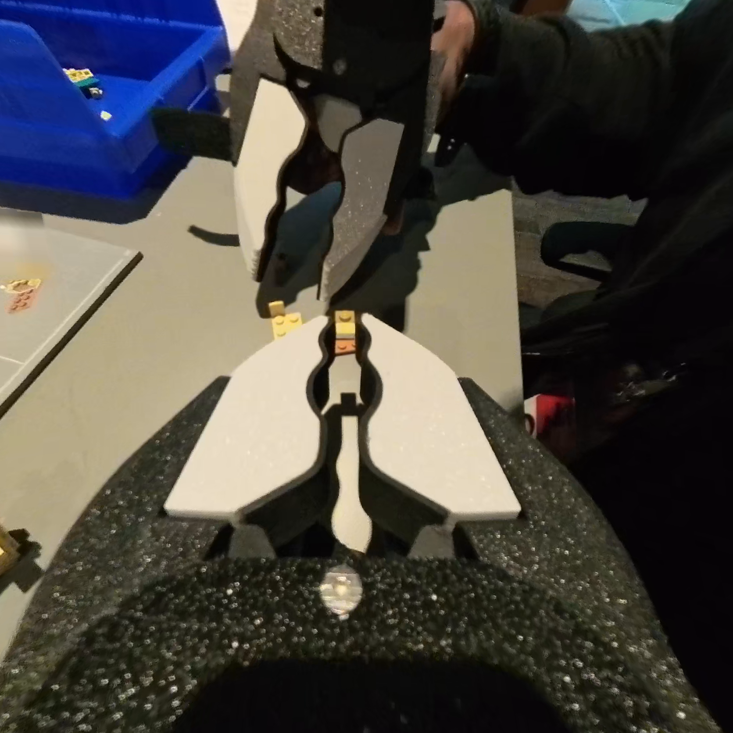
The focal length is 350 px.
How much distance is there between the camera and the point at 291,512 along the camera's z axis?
7.0cm

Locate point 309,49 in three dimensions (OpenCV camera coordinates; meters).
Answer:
(-0.026, -0.142, 0.149)

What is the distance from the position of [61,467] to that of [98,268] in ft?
0.407

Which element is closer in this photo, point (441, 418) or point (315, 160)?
point (441, 418)

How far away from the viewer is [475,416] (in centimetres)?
8.5

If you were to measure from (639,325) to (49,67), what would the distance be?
0.338 m

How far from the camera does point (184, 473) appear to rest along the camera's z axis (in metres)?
0.068

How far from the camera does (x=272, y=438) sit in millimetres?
77

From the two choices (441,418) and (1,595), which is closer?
(441,418)

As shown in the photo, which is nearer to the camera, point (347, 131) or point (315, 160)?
point (347, 131)

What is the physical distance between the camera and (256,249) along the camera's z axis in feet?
0.573

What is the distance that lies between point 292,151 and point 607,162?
0.250 meters

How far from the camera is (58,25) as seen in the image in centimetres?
30.6

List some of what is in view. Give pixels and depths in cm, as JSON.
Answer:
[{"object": "small tan brick", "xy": [345, 323], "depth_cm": 14.0}, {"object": "blue bin", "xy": [62, 110], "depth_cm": 19.0}]

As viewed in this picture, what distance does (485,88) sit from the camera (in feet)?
0.752

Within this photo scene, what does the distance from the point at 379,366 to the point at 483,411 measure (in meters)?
0.029

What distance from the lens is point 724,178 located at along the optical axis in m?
0.182

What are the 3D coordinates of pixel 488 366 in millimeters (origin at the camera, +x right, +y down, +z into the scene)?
(69, 0, 208)
